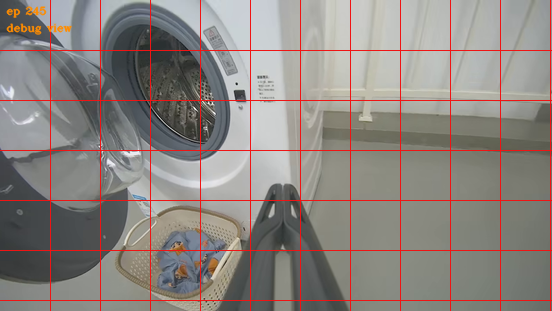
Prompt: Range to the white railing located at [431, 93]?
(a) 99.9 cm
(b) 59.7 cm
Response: (a) 99.9 cm

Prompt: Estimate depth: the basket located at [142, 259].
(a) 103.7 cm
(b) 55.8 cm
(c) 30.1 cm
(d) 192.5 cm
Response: (b) 55.8 cm

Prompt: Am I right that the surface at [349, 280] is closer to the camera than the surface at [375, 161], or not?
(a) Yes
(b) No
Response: (a) Yes

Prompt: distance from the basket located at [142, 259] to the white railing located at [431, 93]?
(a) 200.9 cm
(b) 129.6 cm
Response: (b) 129.6 cm

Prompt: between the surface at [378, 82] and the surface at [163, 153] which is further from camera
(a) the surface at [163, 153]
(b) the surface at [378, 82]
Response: (b) the surface at [378, 82]

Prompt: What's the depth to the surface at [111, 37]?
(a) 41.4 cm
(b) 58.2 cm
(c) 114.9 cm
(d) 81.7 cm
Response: (a) 41.4 cm

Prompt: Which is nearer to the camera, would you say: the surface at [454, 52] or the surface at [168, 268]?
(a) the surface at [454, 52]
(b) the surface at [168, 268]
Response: (b) the surface at [168, 268]

